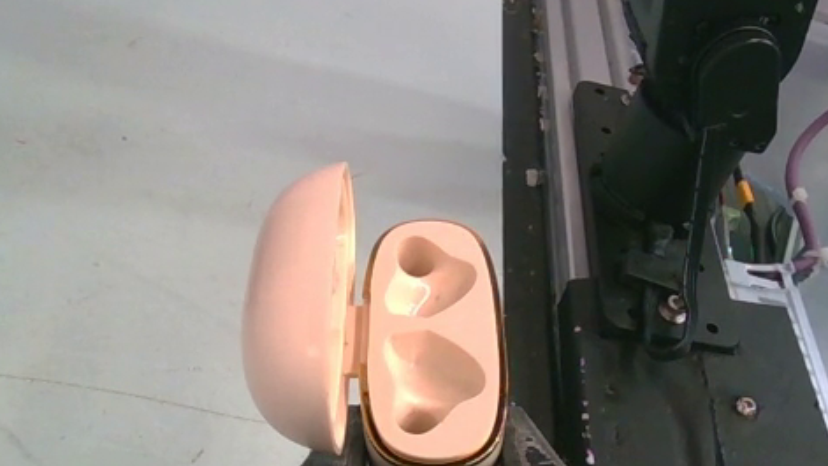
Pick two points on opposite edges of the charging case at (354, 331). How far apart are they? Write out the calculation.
Actual size ≈ 4.2 cm
Endpoints: (250, 277), (504, 409)
Apparent size = √((504 - 250)² + (409 - 277)²) = 286 px
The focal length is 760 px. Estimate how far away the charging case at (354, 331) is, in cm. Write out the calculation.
Distance from the camera = focal length × actual size / apparent size = 760 × 4.2 / 286 = 11.2 cm
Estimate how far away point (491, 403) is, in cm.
11.4
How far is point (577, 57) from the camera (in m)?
0.506
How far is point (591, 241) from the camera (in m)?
0.382
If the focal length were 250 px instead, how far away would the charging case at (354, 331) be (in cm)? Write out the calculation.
Distance from the camera = focal length × actual size / apparent size = 250 × 4.2 / 286 = 3.7 cm
